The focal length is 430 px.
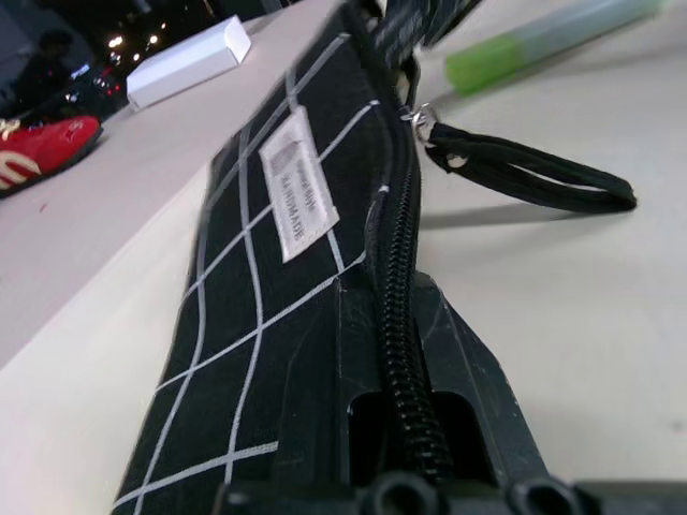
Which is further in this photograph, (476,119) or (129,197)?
(129,197)

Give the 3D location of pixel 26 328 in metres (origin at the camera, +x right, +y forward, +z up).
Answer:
(-0.182, 0.246, -0.040)

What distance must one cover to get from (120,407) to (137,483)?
0.125 ft

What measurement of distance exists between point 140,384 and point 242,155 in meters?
0.104

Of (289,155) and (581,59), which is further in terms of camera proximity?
(581,59)

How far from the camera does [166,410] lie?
0.145m

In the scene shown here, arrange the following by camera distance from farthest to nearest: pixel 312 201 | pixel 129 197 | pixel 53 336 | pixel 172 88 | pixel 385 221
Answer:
pixel 172 88, pixel 129 197, pixel 53 336, pixel 312 201, pixel 385 221

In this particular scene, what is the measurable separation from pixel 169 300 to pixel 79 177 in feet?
1.107

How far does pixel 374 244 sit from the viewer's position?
0.293 feet

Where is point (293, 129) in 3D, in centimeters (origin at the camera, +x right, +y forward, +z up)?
(-1.7, 15.8, 4.9)

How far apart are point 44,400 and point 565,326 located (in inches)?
8.12

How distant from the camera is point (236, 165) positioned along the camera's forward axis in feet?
0.622

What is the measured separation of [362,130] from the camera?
0.412 feet

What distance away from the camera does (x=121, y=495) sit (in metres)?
0.138

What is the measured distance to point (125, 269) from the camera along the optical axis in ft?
0.813

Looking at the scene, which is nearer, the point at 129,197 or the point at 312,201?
the point at 312,201

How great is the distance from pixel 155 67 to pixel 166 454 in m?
0.577

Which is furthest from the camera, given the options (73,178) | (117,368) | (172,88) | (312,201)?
(172,88)

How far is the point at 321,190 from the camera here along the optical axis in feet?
0.431

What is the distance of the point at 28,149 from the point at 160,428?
0.496 meters

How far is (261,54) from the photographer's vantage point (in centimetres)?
54.4

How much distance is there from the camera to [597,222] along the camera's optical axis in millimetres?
131

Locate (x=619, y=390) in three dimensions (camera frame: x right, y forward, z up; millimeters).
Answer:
(63, 94, -29)
